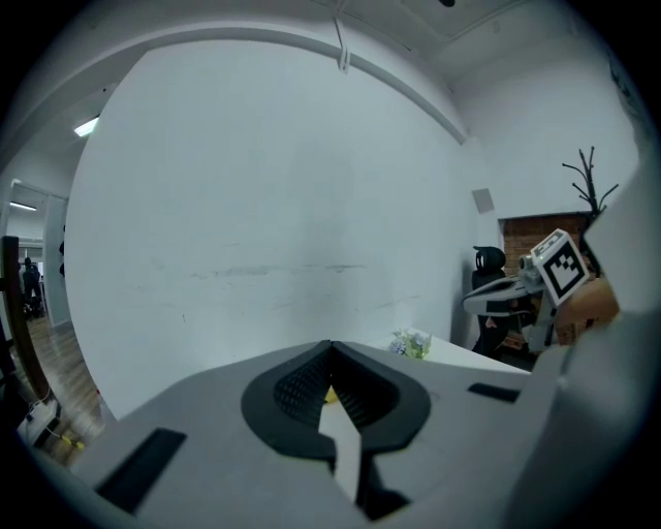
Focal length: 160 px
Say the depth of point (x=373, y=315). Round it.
0.56m, roughly.
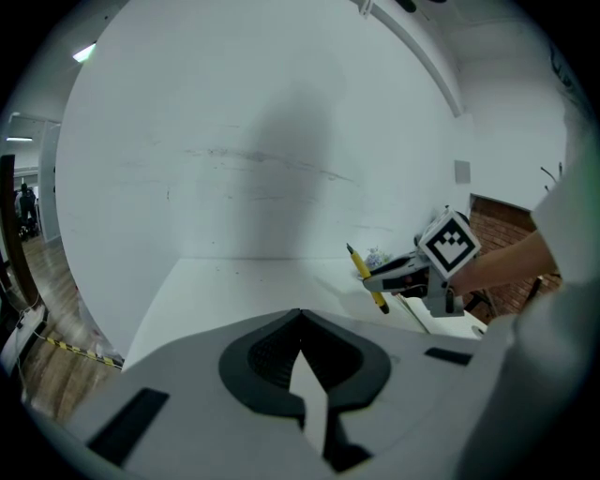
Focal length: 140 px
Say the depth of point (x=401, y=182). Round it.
0.55m, roughly.
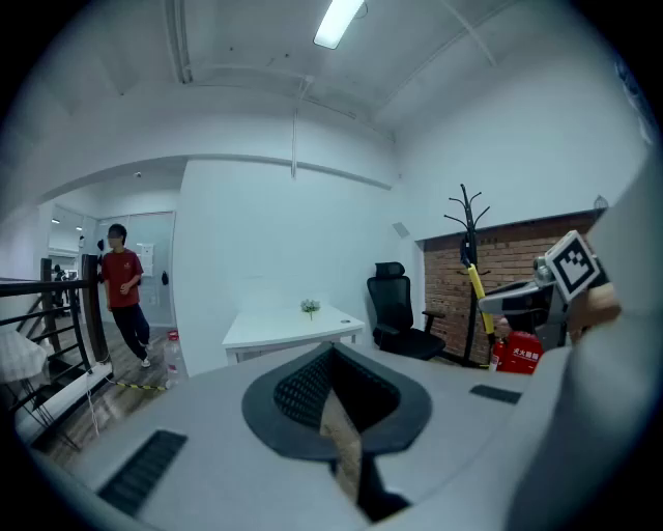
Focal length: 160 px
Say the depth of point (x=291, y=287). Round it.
1.37m, roughly.
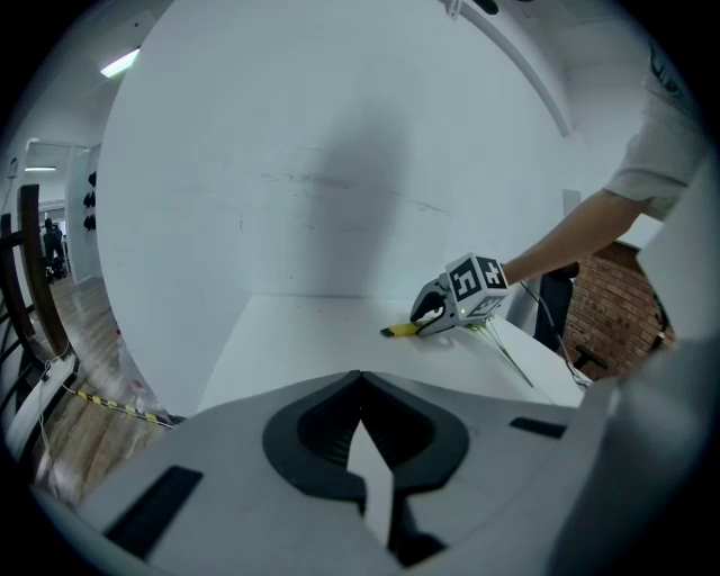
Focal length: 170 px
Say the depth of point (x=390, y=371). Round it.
0.25m, roughly.
